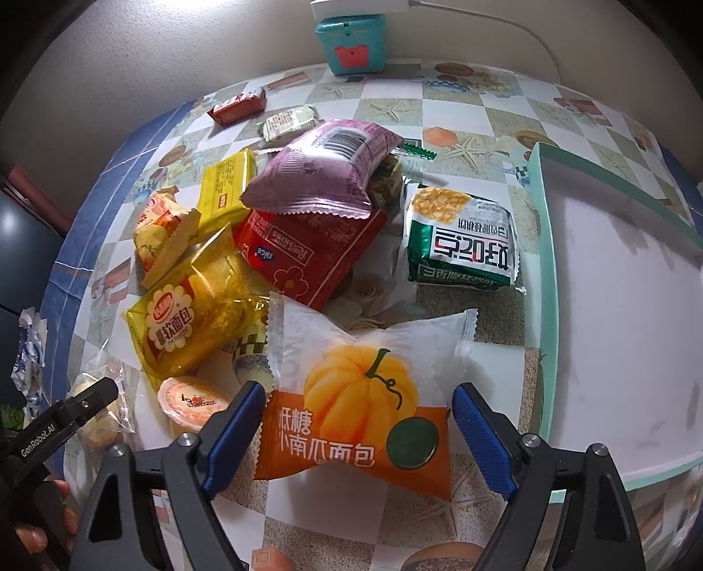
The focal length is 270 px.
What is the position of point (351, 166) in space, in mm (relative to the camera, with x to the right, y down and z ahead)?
(-2, -58, 99)

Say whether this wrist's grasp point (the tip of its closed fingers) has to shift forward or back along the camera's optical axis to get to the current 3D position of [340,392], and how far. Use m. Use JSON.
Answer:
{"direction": "back", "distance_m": 0.037}

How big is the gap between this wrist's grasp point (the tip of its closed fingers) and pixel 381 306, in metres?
0.04

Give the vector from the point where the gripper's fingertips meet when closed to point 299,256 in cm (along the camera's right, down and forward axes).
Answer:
(-3.0, -6.4, 0.7)

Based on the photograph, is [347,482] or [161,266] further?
[161,266]

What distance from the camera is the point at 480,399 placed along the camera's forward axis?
9.1 cm

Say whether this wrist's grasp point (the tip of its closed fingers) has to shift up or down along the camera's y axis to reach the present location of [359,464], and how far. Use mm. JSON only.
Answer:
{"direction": "down", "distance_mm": 18}

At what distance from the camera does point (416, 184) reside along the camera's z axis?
0.467 feet

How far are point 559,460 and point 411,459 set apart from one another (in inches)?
2.10

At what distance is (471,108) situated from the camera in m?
0.20

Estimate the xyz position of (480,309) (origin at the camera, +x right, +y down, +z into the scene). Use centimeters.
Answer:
(6.9, 0.0, 13.9)

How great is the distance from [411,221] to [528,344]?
0.307 feet

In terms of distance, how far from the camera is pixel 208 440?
67mm

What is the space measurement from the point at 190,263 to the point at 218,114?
0.24 metres

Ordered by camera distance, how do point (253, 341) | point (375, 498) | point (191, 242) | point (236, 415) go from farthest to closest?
point (191, 242), point (253, 341), point (375, 498), point (236, 415)

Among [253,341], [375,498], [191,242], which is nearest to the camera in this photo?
[375,498]

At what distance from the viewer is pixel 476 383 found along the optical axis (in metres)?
0.13

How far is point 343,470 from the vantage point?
4.84 inches

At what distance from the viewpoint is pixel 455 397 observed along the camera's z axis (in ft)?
0.34

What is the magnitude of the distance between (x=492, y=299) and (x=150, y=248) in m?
0.23

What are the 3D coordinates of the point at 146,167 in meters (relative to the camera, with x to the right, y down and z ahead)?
(-0.306, -0.207, 0.263)

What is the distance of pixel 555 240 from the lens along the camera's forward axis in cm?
14.0

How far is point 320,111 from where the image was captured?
0.22m

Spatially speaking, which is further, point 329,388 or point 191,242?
point 191,242

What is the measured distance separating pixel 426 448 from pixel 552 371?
6.8 cm

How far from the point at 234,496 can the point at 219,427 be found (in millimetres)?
95
